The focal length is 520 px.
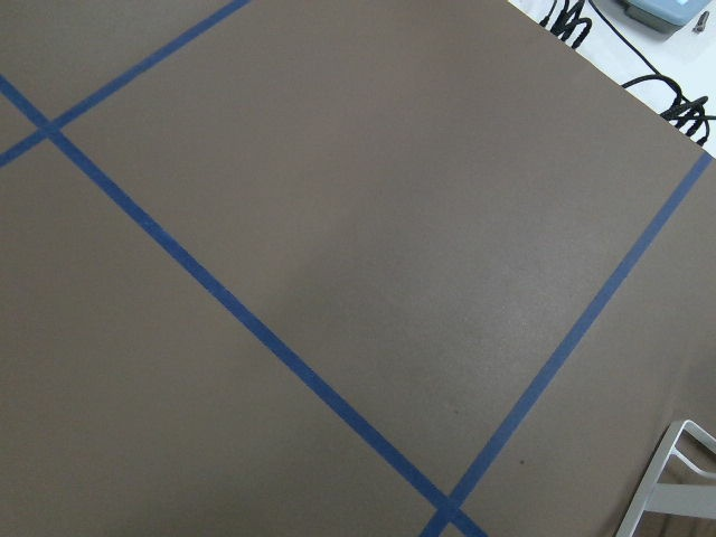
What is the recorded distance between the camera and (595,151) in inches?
18.00

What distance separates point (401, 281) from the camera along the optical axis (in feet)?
1.26

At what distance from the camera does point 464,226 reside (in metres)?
0.41

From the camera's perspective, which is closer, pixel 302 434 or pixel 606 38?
pixel 302 434

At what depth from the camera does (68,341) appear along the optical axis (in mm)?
336

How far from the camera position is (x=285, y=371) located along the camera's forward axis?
1.145ft

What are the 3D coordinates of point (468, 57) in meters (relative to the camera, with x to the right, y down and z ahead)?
(0.100, -0.192, 0.476)

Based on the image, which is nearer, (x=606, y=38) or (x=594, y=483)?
(x=594, y=483)

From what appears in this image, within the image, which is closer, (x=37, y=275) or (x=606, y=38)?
(x=37, y=275)

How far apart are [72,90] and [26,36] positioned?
6.7cm

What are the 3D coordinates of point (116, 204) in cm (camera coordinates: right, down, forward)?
(-17.6, -4.5, 37.5)

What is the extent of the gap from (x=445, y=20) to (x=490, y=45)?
0.05 meters

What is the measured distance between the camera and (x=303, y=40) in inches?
17.91

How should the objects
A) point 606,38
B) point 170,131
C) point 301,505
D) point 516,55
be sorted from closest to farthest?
point 301,505 < point 170,131 < point 516,55 < point 606,38

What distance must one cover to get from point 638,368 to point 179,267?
34.5cm

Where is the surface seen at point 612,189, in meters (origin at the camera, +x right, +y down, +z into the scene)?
(0.218, -0.066, 0.445)

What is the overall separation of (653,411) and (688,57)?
1.730ft

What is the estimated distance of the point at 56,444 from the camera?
0.31m

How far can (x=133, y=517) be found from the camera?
305 mm

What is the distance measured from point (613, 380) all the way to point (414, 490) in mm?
170

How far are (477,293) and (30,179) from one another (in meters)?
0.34

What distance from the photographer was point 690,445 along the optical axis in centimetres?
36.8

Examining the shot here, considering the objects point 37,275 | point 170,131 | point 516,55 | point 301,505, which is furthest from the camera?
point 516,55
